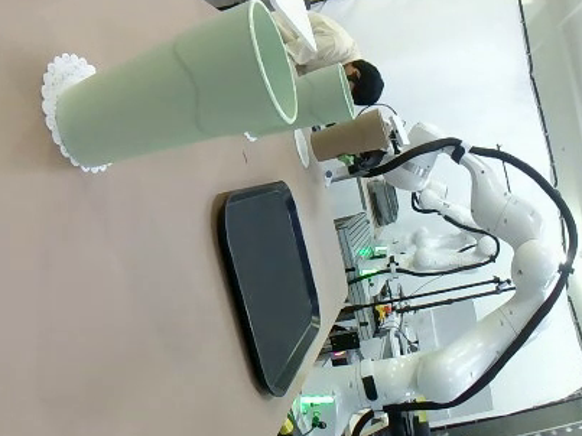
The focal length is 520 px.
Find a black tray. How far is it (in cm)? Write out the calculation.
Pixel: (270, 277)
Edges: (248, 189), (294, 377)
Span in the image = sqrt((294 - 248)^2 + (377 - 189)^2) = 194 px
True span ≈ 28.2 cm
Depth = focal length * true span / span in the image = 520 * 28.2 / 194 = 75.6 cm
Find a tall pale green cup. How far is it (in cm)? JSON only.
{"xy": [218, 81], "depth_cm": 28.8}
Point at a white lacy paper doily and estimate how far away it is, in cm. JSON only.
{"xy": [68, 68], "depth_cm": 35.3}
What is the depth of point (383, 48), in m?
3.31
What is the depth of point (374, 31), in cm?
329.6
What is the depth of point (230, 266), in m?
0.60
